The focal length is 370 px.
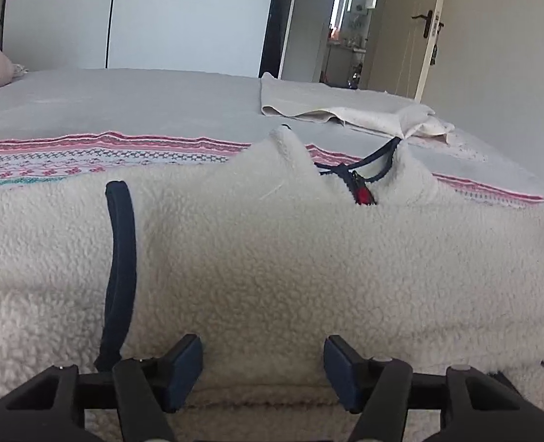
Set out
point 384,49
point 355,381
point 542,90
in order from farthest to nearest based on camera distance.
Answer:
point 384,49, point 542,90, point 355,381

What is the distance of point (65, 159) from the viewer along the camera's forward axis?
0.356 metres

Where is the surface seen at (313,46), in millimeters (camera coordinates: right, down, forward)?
(445, -1862, 3533)

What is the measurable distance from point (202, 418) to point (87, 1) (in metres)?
2.167

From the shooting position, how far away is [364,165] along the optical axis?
0.384 m

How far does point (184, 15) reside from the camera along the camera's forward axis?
169.8 cm

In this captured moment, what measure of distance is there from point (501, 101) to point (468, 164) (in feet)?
3.706

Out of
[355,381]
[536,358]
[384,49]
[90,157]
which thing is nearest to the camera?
[355,381]

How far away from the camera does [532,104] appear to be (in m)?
1.265

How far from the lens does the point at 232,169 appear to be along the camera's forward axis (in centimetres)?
30.2

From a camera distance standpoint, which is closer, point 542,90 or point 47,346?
point 47,346

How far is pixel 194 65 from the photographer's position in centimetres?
184.8

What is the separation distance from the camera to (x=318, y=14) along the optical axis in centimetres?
337.1

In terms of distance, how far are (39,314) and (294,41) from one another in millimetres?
3862

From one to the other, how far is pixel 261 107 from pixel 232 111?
69 mm

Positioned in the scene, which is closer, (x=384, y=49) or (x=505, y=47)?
(x=505, y=47)

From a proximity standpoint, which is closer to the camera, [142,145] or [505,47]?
[142,145]

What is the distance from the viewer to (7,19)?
1461mm

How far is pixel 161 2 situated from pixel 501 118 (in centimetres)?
182.0

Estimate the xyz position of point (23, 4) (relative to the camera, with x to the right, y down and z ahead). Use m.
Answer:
(-1.400, -1.315, 1.448)

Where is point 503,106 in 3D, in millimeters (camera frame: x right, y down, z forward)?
(1110, -584, 1433)

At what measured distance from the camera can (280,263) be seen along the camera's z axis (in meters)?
0.190

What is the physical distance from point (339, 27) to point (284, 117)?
159.80 inches
